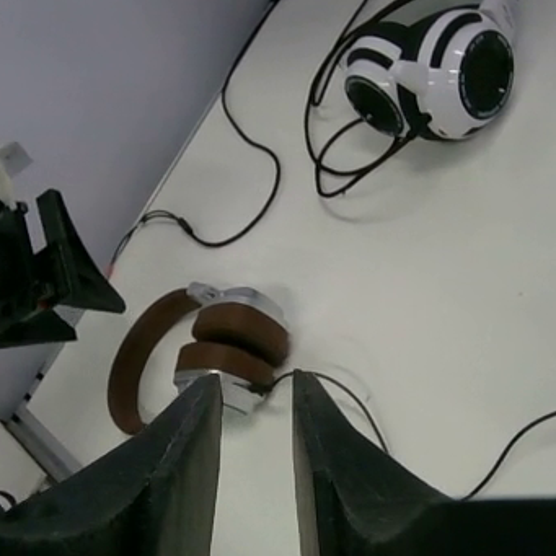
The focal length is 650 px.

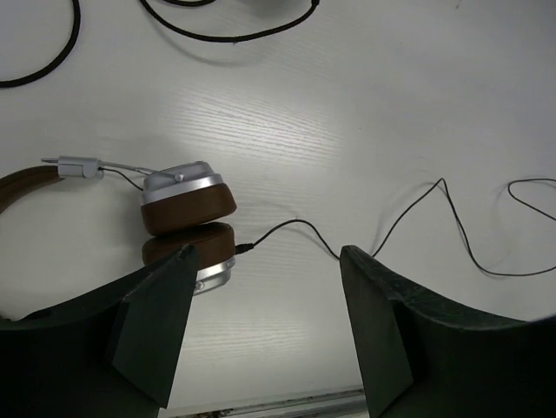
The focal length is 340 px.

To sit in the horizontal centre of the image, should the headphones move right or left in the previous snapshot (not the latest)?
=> Left
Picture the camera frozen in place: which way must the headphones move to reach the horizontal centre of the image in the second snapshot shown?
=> Right
